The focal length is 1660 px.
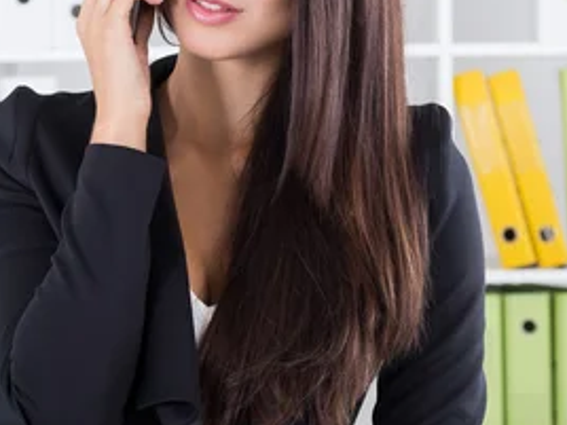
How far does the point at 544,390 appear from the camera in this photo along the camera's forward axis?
3.12 m

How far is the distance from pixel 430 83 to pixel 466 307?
1839mm

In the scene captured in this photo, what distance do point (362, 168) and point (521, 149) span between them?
1.64 metres

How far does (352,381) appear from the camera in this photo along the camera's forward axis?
4.55ft

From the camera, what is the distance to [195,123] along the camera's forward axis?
159 cm

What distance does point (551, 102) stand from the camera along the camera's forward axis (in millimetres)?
3936

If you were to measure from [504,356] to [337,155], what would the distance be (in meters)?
1.70

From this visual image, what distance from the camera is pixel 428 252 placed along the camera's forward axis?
1.46 metres

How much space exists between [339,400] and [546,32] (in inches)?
72.1

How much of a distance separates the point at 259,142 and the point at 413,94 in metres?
1.79

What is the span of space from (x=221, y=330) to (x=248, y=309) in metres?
0.03

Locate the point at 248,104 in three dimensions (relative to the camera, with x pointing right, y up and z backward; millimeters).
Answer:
(-33, 102, -1580)

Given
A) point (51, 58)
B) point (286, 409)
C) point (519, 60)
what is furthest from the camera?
point (519, 60)

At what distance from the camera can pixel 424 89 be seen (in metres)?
3.29

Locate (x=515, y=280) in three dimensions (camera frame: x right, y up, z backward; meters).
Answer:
(0.44, -0.13, -3.11)

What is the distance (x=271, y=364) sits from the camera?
138 centimetres

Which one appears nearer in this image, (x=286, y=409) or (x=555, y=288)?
(x=286, y=409)

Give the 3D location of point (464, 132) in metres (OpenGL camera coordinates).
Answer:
(0.33, 0.15, -3.07)

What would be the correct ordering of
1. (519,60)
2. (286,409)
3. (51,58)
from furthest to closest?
(519,60), (51,58), (286,409)

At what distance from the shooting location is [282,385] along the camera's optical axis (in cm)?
137

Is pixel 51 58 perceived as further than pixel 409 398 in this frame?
Yes

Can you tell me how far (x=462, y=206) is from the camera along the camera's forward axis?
151 cm
